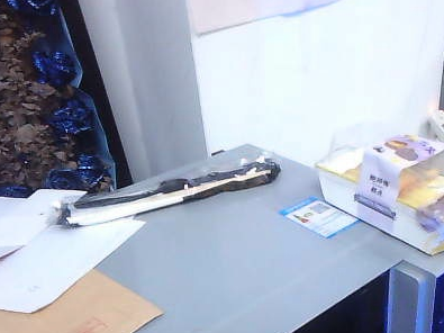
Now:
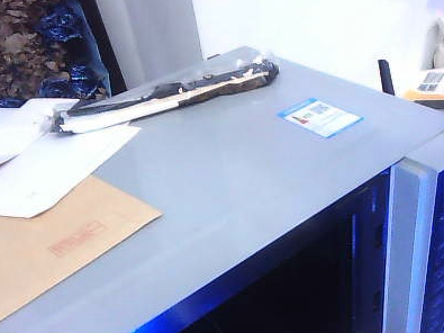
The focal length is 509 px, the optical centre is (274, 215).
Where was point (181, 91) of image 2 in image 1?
[186, 187]
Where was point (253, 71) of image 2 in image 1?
[256, 170]
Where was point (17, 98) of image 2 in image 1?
[23, 186]
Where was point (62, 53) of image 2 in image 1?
[71, 144]
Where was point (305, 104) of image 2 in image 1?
[305, 202]
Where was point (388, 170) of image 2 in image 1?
[387, 273]
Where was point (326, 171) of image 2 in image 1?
[327, 272]
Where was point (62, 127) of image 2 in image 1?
[68, 220]
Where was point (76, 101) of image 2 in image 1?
[84, 193]
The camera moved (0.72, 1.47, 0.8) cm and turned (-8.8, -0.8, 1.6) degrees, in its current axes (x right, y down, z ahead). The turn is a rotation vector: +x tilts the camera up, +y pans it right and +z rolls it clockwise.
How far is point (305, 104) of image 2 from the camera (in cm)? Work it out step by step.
Same point in image 1: (305, 202)
Lens distortion: small
With the camera's turn undone = (305, 202) rotated by (8.8, 0.8, -1.6) degrees = (311, 122)
Parallax in y = 122 − 104 = 18 px
Pixels from centre = 122 − 215 = -93 px
Depth = (focal length × move down − pixels from centre × move ahead) ÷ parallax = (509 × 1.47 − (-93) × 0.8) ÷ 18 = (748.23 − (-74.4)) ÷ 18 = 822.63 ÷ 18 = 45.7 cm
